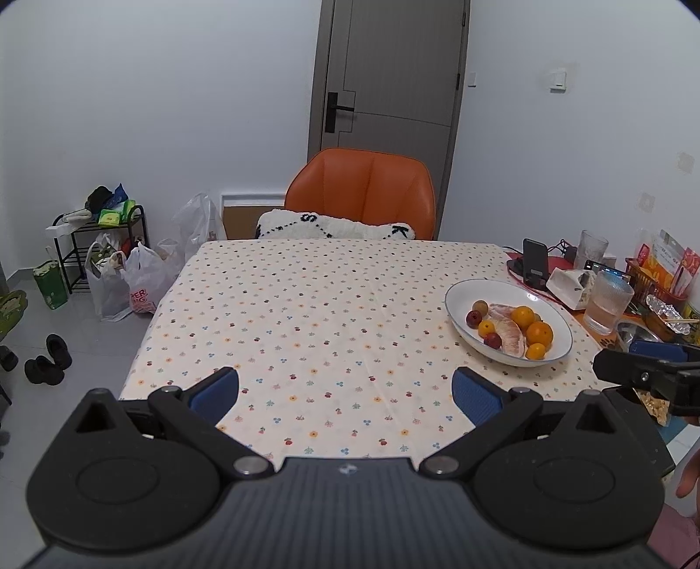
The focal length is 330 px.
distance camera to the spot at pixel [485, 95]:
1.41m
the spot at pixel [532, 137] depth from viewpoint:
1.14m
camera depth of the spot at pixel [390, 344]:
0.42m
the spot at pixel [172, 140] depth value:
1.50m
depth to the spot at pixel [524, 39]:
1.00m
